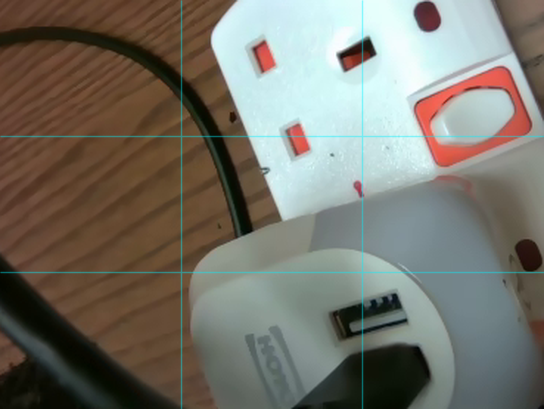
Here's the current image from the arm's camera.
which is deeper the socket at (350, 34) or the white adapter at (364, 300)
I think the socket.
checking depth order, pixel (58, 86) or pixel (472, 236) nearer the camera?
Pixel (472, 236) is closer to the camera.
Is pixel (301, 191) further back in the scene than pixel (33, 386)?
Yes
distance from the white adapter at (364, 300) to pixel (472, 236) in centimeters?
Just about 2.0 centimeters.
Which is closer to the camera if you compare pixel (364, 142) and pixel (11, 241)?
That would be pixel (364, 142).
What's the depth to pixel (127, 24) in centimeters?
About 17.3 centimeters from the camera.
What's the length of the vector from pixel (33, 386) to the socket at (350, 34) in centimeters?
It comes to 9.0 centimeters.
